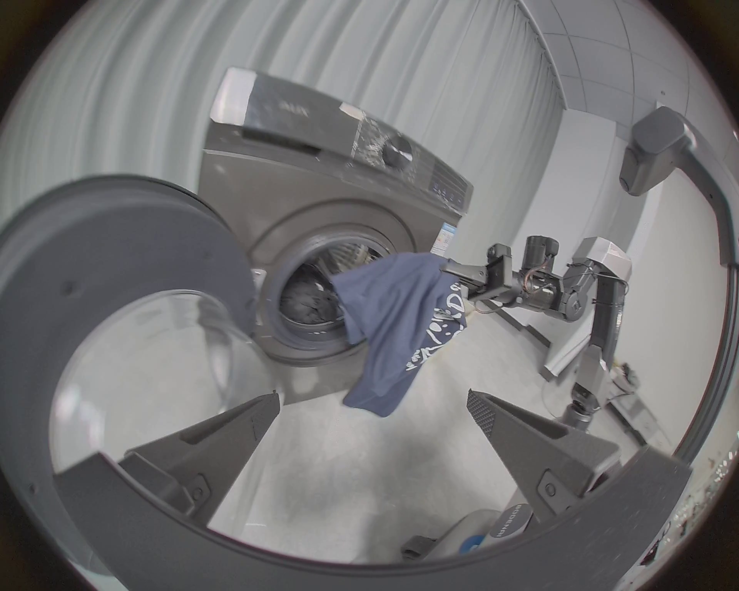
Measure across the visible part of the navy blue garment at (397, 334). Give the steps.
True span ≈ 20.2 cm
Endpoints: (348, 339), (463, 328)
Span in pixels = √((463 - 348)² + (339 - 328)²) = 116 px
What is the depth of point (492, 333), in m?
1.81
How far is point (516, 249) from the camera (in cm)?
208.5
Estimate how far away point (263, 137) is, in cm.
21.1
